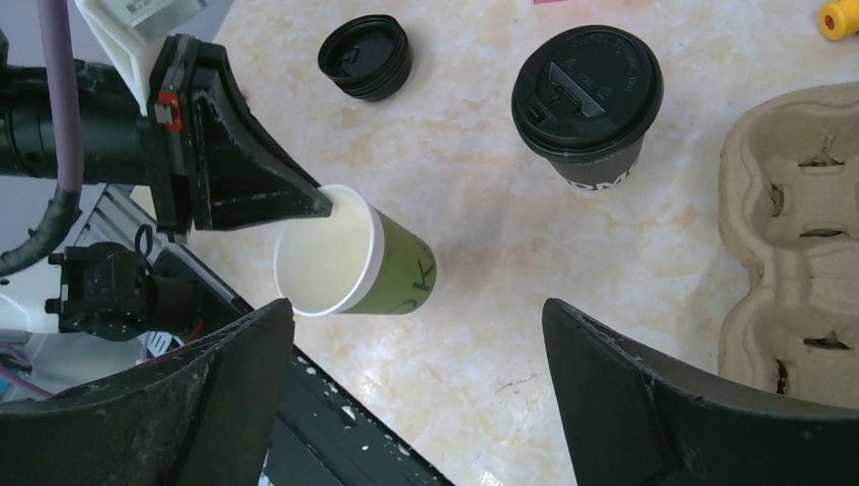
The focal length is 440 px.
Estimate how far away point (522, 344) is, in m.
0.363
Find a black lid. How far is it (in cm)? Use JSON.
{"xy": [589, 80], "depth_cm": 26.4}
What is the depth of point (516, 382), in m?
0.359
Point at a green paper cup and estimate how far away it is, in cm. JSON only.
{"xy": [374, 278], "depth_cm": 27.3}
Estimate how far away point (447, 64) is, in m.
0.458
